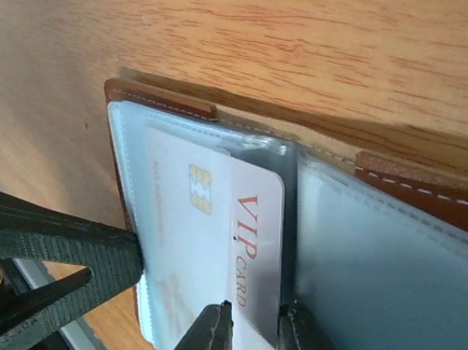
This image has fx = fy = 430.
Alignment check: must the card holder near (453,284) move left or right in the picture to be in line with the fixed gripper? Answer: left
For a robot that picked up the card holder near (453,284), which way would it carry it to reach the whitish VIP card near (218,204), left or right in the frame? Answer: left
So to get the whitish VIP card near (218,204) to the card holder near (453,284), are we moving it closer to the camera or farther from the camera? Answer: closer
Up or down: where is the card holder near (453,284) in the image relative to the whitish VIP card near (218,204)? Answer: down
